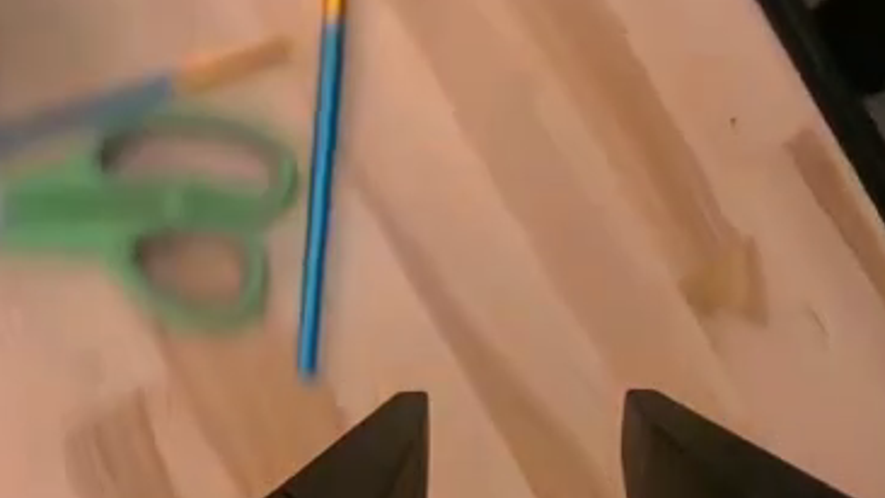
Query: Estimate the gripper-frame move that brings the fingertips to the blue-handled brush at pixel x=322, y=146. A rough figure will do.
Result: 6 centimeters left, 1 centimeter up, 18 centimeters forward
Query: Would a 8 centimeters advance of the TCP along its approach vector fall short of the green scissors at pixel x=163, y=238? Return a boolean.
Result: true
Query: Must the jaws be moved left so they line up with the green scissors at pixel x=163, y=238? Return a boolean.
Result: true
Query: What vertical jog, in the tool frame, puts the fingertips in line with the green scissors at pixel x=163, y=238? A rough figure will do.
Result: 2 centimeters down
